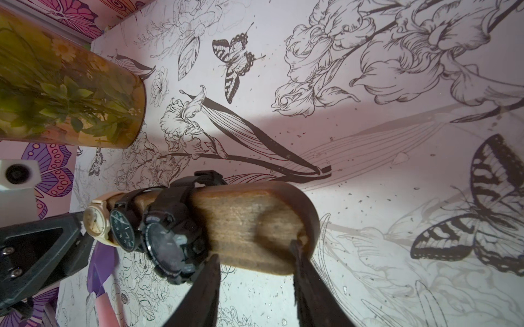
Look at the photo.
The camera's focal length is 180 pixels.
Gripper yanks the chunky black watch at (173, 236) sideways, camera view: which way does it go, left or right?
Right.

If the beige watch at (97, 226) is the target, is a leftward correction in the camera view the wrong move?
No.

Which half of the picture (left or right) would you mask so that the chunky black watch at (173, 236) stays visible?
Right.

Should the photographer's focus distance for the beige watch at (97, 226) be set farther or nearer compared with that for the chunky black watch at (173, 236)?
Farther.

